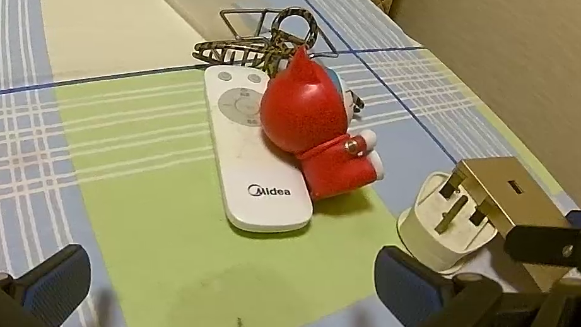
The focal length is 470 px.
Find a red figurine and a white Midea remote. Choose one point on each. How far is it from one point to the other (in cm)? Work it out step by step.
Red figurine: at (306, 110), depth ≈ 21.0 cm
White Midea remote: at (264, 187), depth ≈ 21.8 cm
Difference in the image plane ≈ 4.0 cm
Depth difference = 21.8 - 21.0 = 0.8 cm
Total distance = √(difference in the image plane² + depth difference²) = √(4.0² + 0.8²) = 4.1 cm
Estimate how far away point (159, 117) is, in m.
0.259
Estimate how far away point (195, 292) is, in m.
0.188
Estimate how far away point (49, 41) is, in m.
0.286
